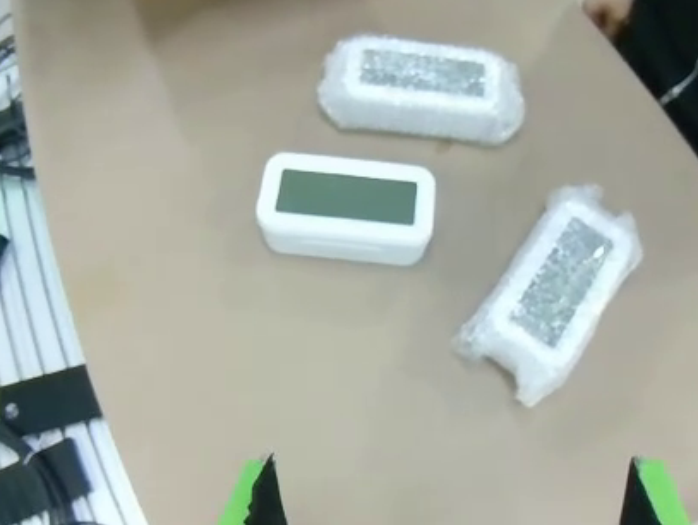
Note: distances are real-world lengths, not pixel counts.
The distance from point <312, 328> to point <9, 108> is 21 in.
Seen from the camera, point <312, 328> lies at a depth of 19 in.
The distance between the lens and point <388, 455> is 18 in.
Between point <9, 108> and point <652, 448>, the one that comes first in depth is point <652, 448>.
